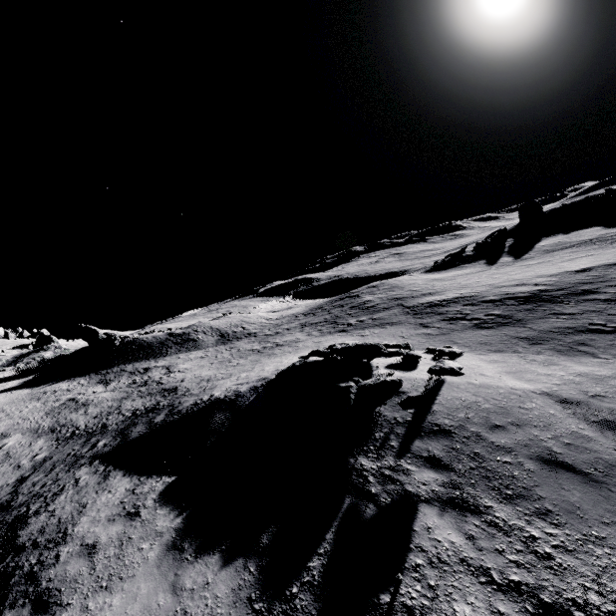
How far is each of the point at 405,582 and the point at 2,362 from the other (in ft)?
184

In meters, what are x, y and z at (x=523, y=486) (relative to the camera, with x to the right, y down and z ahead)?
(4.34, 3.61, 6.45)

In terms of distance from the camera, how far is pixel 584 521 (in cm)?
564

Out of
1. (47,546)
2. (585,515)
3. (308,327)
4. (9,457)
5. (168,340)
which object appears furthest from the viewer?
(168,340)

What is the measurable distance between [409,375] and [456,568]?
642 centimetres

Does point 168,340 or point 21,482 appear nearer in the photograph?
point 21,482

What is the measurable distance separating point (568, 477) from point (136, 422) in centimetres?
1683

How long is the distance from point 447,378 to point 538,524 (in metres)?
5.05

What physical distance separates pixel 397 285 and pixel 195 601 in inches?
1155

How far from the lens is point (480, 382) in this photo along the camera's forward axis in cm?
990

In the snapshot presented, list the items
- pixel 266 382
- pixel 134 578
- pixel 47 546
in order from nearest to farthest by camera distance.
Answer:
1. pixel 134 578
2. pixel 47 546
3. pixel 266 382

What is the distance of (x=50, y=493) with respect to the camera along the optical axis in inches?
413

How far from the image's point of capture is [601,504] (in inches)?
231

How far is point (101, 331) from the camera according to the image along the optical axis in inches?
1620

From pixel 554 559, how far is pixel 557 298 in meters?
14.3

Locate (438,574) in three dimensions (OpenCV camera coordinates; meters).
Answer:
(2.02, 4.15, 4.97)

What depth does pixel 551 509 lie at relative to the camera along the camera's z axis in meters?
5.93

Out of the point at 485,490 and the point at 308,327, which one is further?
the point at 308,327

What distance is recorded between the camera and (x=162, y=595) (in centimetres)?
578

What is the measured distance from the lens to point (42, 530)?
846 cm

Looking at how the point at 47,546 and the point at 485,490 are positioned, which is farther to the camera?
the point at 47,546

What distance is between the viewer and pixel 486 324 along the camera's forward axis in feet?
49.9

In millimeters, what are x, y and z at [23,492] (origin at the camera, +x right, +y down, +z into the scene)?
(-10394, 6777, 11589)
